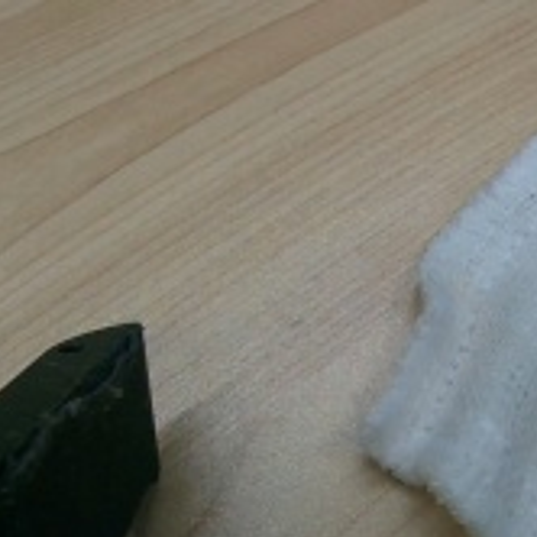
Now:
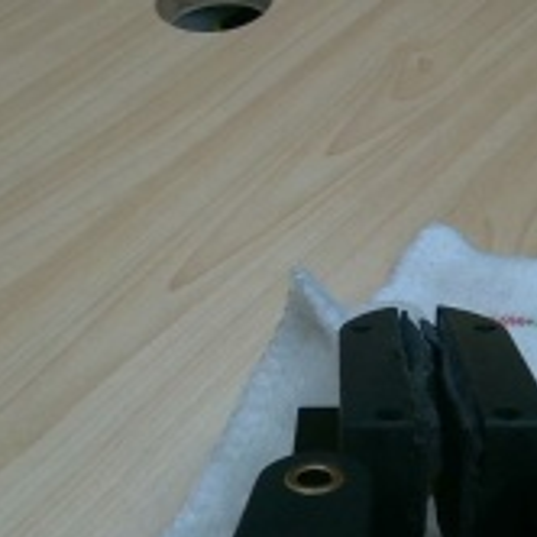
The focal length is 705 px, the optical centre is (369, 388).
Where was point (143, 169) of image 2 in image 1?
out of view
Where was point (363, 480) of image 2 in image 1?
on the gripper
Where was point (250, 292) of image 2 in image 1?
out of view
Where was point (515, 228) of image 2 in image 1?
out of view
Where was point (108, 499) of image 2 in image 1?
out of view
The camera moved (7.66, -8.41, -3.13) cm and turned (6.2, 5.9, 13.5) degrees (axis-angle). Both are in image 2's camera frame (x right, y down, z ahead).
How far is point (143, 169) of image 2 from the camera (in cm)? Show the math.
Match in image 1: out of view, so can't triangulate
Depth by eye ≈ 24.1 cm
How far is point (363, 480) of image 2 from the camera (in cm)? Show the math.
Match in image 1: it moves with the camera, so can't triangulate
Depth by eye ≈ 7.4 cm
